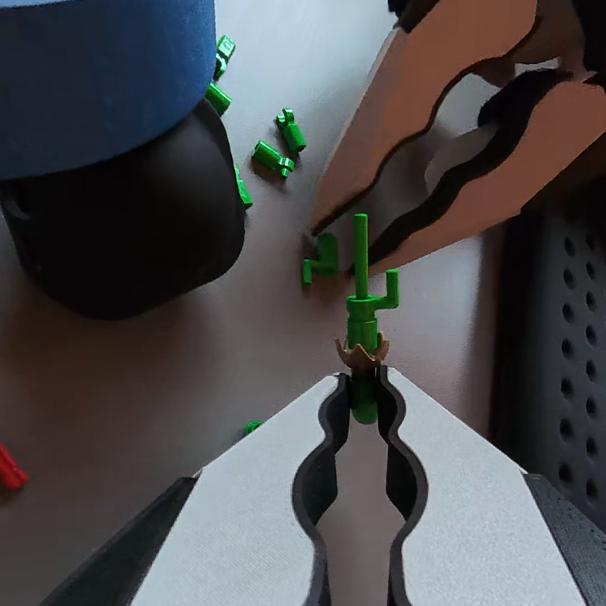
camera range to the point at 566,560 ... 67 millimetres
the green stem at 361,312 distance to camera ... 136 millimetres
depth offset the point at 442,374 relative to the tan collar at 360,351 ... 83 millimetres
